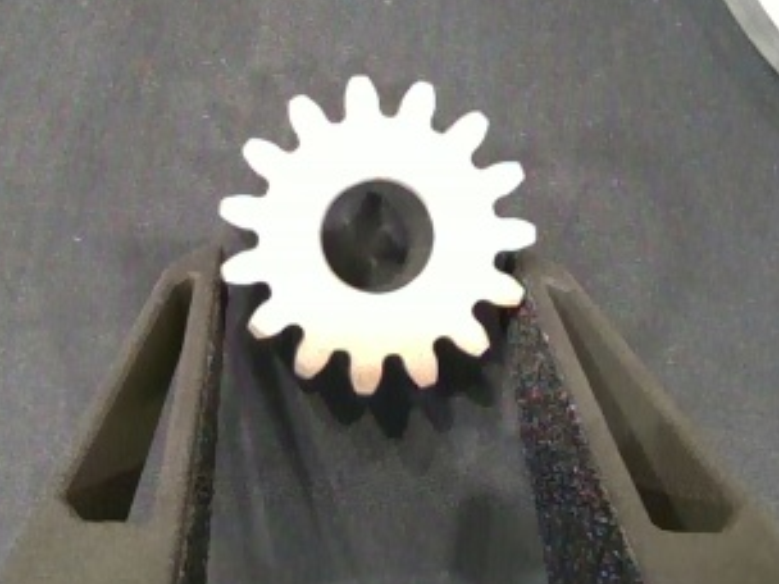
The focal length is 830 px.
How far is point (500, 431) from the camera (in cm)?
14.0
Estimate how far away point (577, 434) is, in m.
0.089
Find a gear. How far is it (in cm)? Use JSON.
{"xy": [390, 149], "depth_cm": 11.3}
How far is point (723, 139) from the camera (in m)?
0.138
